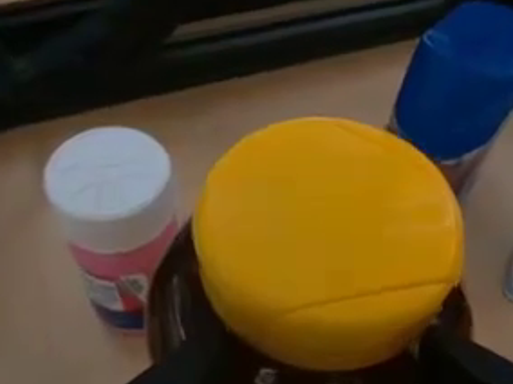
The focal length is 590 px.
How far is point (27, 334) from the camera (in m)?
0.206
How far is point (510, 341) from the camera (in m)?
0.216
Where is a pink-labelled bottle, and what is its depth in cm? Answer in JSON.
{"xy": [109, 182], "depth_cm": 15.2}
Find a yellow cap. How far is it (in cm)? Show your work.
Position in the image: (326, 226)
Edges: (195, 244), (461, 244)
Apparent size = 461 − 195 = 266 px
True size ≈ 3.9 cm
Distance from the camera = focal length × true size ÷ apparent size = 590 × 3.9 ÷ 266 = 8.7 cm
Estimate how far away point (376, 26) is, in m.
0.297
